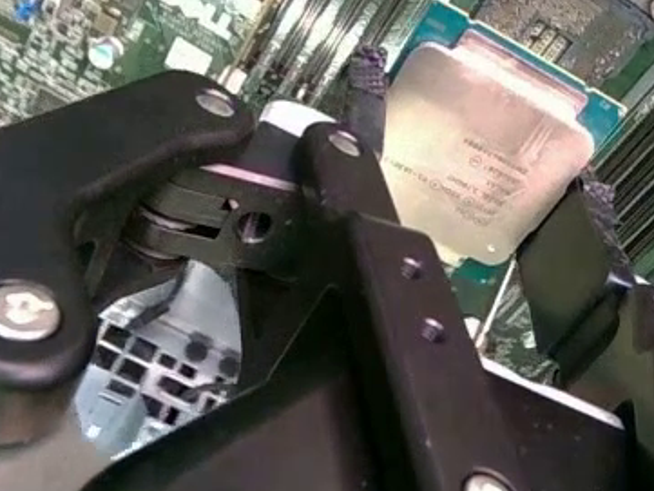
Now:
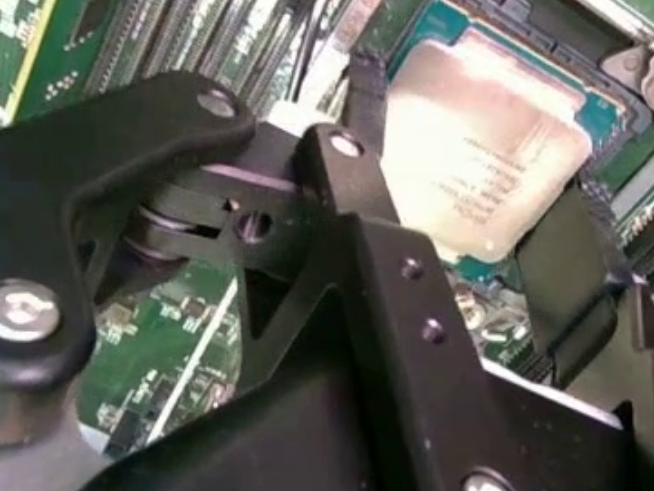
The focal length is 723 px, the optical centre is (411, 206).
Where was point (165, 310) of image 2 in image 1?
hidden
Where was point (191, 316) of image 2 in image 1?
hidden
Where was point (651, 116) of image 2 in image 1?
out of view
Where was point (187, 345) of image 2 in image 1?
hidden
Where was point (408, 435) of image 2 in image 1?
on the gripper
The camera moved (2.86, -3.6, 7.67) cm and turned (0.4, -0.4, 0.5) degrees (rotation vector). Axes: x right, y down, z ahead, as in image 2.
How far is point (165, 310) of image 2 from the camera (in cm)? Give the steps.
Match in image 1: hidden, so can't triangulate
Depth by eye ≈ 18.9 cm
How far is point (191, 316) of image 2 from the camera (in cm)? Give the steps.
Match in image 1: hidden, so can't triangulate
Depth by eye ≈ 18.9 cm
